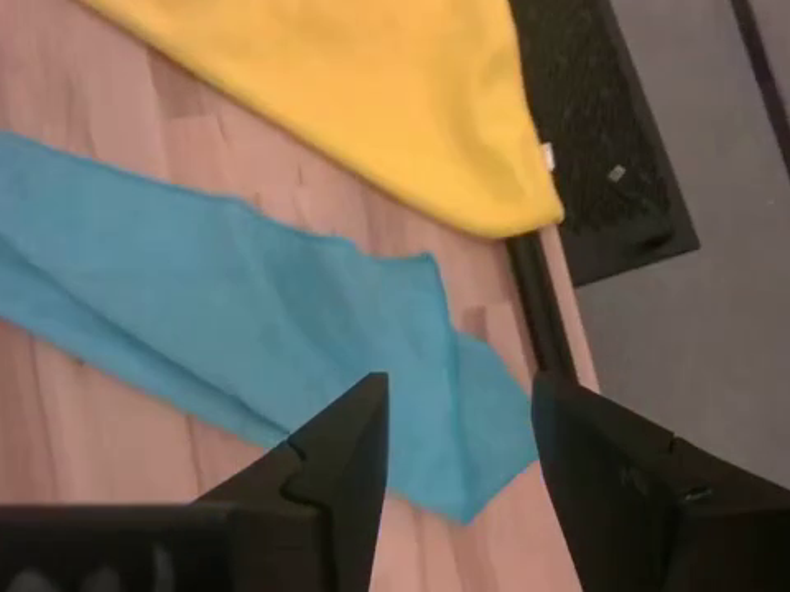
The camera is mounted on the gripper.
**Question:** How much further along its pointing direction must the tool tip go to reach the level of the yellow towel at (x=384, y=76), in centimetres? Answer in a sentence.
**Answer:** Counting only the direction the gripper points, the yellow towel at (x=384, y=76) is ahead of the jaw tips by 33.2 cm.

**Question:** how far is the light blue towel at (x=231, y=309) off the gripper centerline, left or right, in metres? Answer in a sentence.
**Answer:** The lateral offset of the light blue towel at (x=231, y=309) from the gripper fingertips is 0.128 m to the left.

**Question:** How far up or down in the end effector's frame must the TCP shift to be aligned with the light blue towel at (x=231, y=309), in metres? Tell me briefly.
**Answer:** The gripper should go 0.075 m down.

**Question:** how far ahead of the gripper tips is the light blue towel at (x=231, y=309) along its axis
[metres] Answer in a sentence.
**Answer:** Along the tool axis, the light blue towel at (x=231, y=309) sits beyond the tool tip by 0.230 m.

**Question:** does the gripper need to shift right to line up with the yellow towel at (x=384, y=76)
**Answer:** no

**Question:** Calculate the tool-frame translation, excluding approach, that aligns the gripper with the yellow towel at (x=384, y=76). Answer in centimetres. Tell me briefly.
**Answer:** Shift 3.0 cm to the left and 7.1 cm up.

